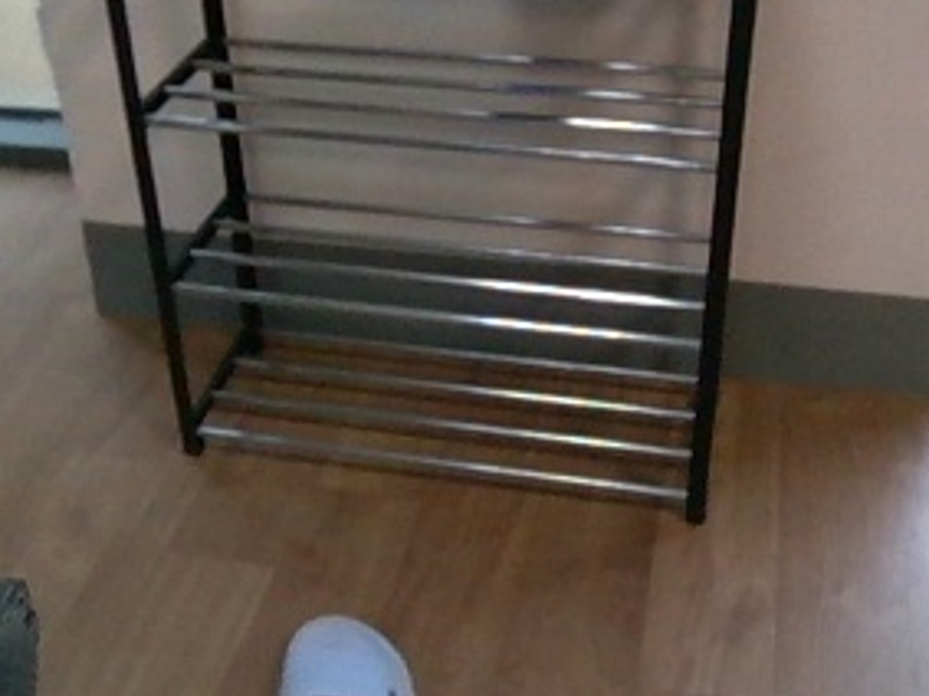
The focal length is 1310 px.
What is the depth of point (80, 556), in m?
1.10
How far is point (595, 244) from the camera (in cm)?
127.9
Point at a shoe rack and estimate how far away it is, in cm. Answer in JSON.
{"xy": [287, 343], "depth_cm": 134.8}
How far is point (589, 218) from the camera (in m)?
1.26
